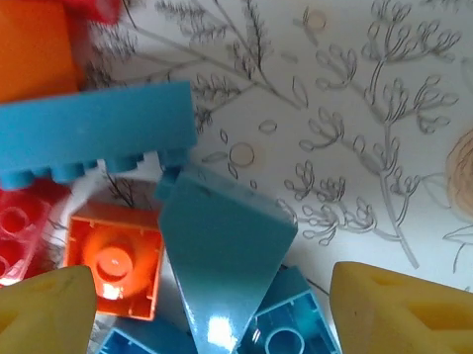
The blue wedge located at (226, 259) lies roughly 1.9 cm from the fingertips.
